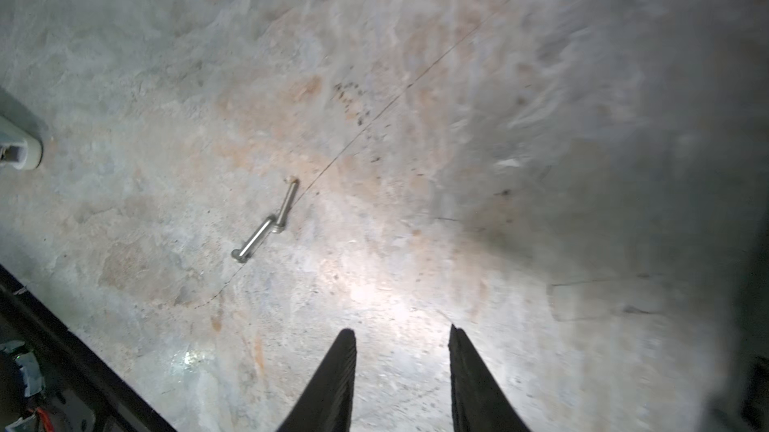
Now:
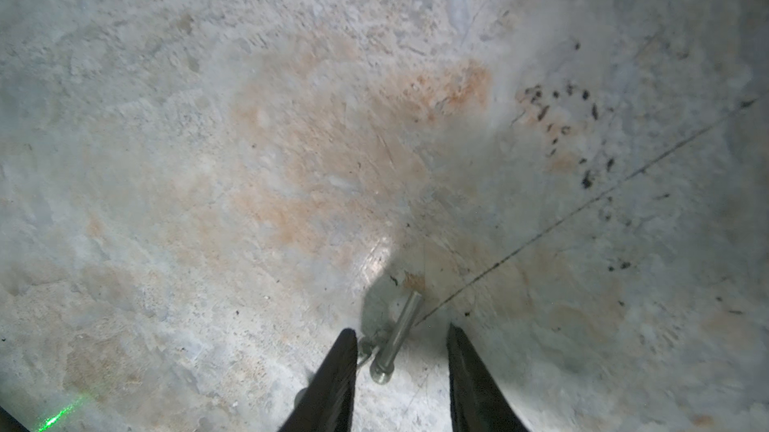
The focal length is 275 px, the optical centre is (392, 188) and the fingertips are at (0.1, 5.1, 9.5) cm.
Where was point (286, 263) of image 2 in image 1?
[235, 179]
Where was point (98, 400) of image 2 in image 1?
[119, 288]
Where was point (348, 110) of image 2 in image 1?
[266, 99]
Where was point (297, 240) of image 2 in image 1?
[241, 165]
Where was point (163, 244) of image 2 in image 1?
[173, 177]
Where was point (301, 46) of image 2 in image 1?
[248, 72]
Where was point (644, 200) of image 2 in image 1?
[381, 128]
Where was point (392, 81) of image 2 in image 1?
[284, 85]
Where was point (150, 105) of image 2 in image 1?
[177, 103]
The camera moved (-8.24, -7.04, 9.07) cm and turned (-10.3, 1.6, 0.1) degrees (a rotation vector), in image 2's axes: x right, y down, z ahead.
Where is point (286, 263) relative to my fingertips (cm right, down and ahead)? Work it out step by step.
In image 1: (235, 179)
Lens distortion: small
Corrected for the turn = (235, 179) rotated by (10.3, -1.6, -0.1) degrees = (221, 128)
Shift in y = 128 − 263 = -135 px
Pixels from centre = 128 − 188 = -60 px
Depth = (focal length × move down − pixels from centre × move ahead) / shift = (275 × (-7.04) − (-60) × 9.07) / (-135) = (-1936 − (-544.2)) / (-135) = -1391.8 / (-135) = 10.3 cm
Right of the camera = (x − centre x) × depth / focal length = (286 − 392) × 10.3 / 275 = -4.0 cm
Down from the camera = (y − centre y) × depth / focal length = (263 − 188) × 10.3 / 275 = 2.8 cm
From the fingertips = (right, down, depth) − fingertips = (-4.0, 2.8, 10.3) − (0.1, 5.1, 9.5) = (-4.1, -2.3, 0.8) cm
Between the fingers? no
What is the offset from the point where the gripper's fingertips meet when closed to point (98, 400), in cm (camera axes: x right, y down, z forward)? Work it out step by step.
In image 1: (119, 288)
Lens distortion: small
Corrected for the turn = (119, 288) rotated by (10.3, -1.6, -0.1) degrees = (117, 237)
Shift in y = 237 − 400 = -163 px
Pixels from centre = 237 − 188 = 49 px
Depth = (focal length × move down − pixels from centre × move ahead) / shift = (275 × (-7.04) − 49 × 9.07) / (-163) = (-1936 − 444.43) / (-163) = -2380.43 / (-163) = 14.6 cm
Right of the camera ≈ -15.7 cm
Down from the camera ≈ 10.5 cm
From the fingertips = (right, down, depth) − fingertips = (-15.7, 10.5, 14.6) − (0.1, 5.1, 9.5) = (-15.8, 5.4, 5.1) cm
Between the fingers? no
